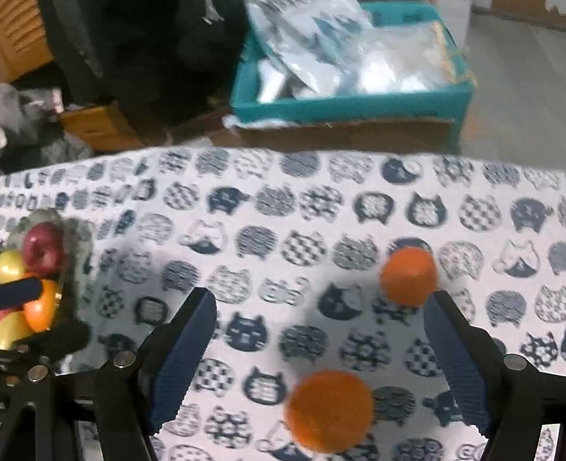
**How far is the spot at (482, 424) from where the picture was taken? No need to be exact.**
~57 millimeters

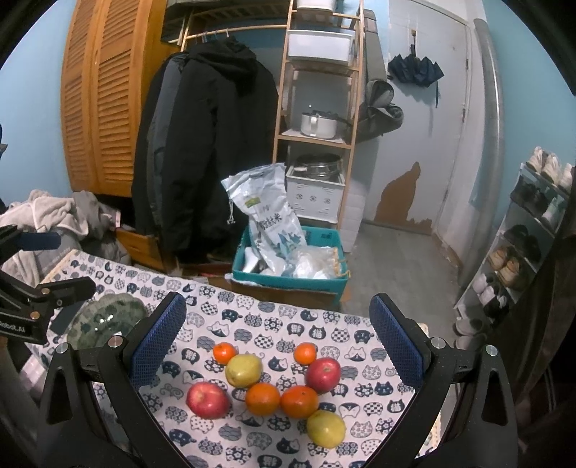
**How far is the spot at (296, 248) from where the picture was taken? No need to be exact.**
~700 millimeters

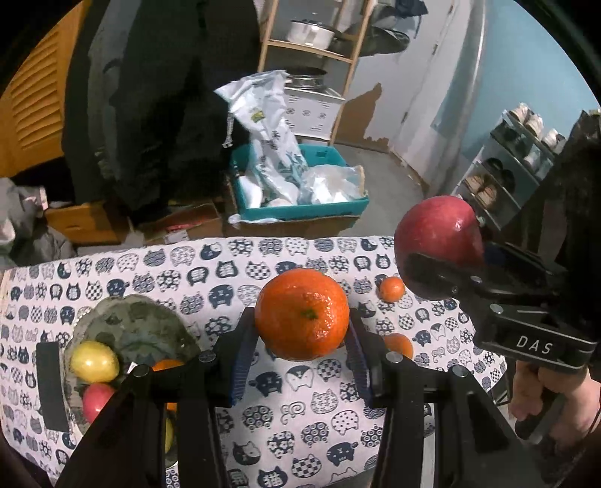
**How far is the spot at (337, 324) from where the picture was taken? No need to be exact.**
~95 millimeters

